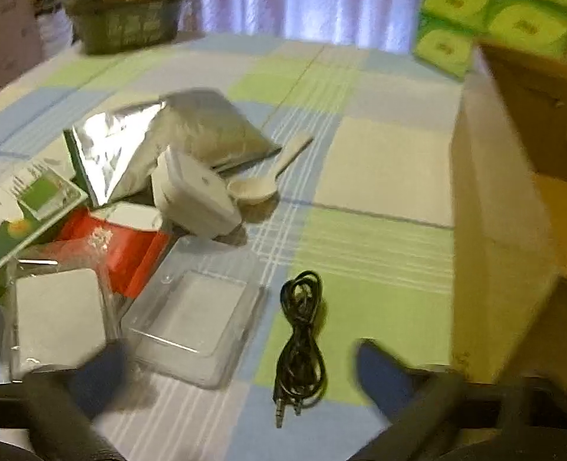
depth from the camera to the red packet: 24.7 cm
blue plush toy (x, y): Not in the image
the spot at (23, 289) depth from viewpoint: 20.5 cm
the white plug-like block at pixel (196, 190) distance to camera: 29.2 cm
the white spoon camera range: 38.0 cm
